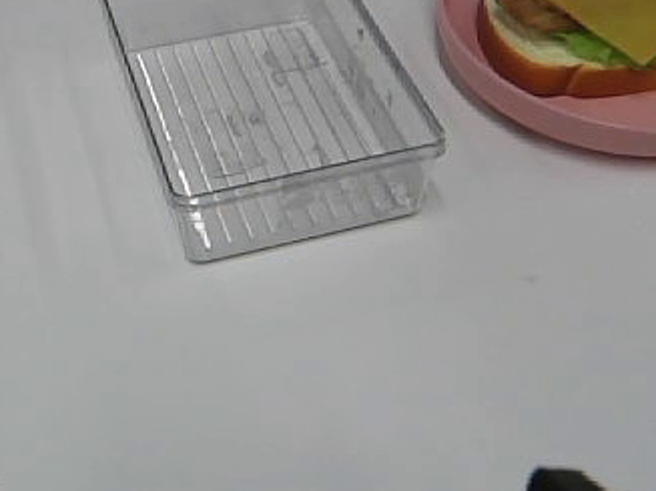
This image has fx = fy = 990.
What's the depth to the spot at pixel (x=237, y=321) (cm)? It's roughly 44.8 cm from the lens.
Which one is less deep in the scene, the spot at pixel (x=47, y=459) or the spot at pixel (x=107, y=49)? That's the spot at pixel (x=47, y=459).
What's the depth of the spot at pixel (x=95, y=133) in this frame (cm)? 52.9 cm, roughly.
Along the viewing direction, how far away is the spot at pixel (x=520, y=31) (cm)? 56.0 cm from the camera.
Using depth, how far is the spot at pixel (x=95, y=133) from the spot at pixel (x=237, y=321) (cm)? My estimate is 15.1 cm.
Depth to the spot at pixel (x=528, y=377), please. Answer in cm. Around 43.5 cm.
Let me know the depth of the spot at pixel (x=271, y=203). Answer in cm. Around 45.7 cm.
